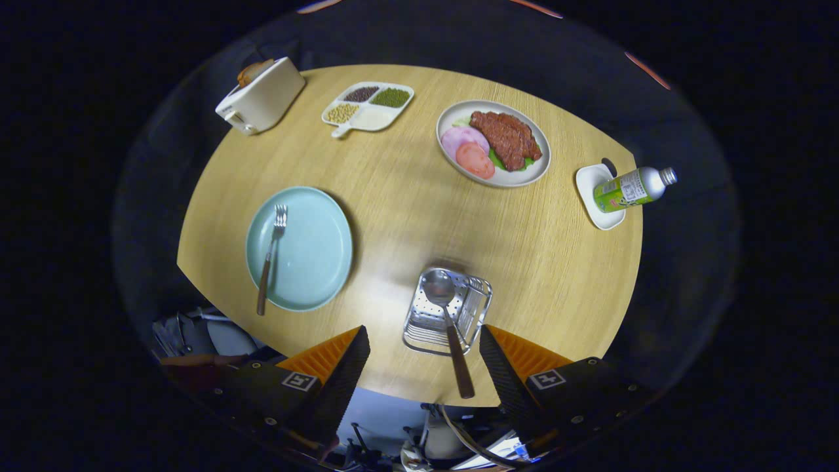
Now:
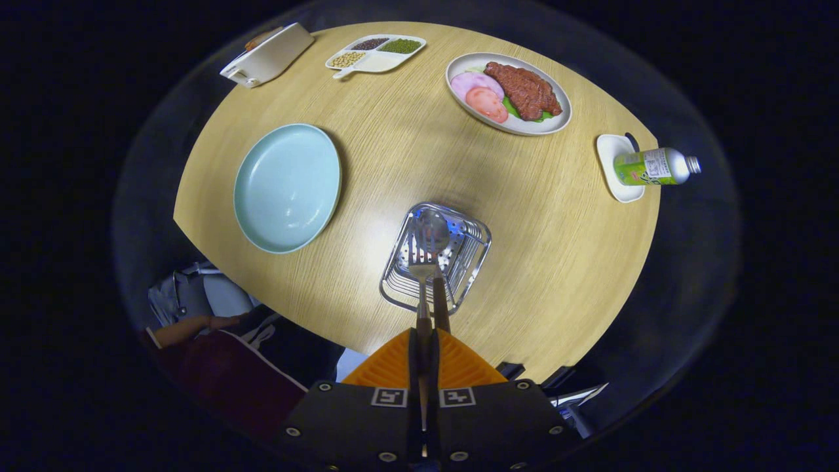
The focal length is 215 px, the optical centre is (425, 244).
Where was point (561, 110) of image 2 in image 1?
[541, 153]
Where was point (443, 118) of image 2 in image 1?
[438, 179]
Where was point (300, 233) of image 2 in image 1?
[318, 293]
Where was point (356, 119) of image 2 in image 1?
[358, 183]
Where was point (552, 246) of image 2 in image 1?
[546, 284]
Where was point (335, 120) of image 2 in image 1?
[339, 184]
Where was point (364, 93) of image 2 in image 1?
[362, 154]
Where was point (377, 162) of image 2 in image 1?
[383, 226]
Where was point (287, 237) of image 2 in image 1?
[305, 297]
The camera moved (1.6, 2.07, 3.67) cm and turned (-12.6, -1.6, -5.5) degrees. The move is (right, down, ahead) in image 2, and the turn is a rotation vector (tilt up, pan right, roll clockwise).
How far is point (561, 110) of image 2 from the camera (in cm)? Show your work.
Same point in image 1: (541, 153)
Lens distortion: too large to triangulate
Depth by eye ≈ 21.0 cm
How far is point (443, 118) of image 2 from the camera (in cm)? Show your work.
Same point in image 1: (438, 179)
Lens distortion: too large to triangulate
Depth by eye ≈ 24.3 cm
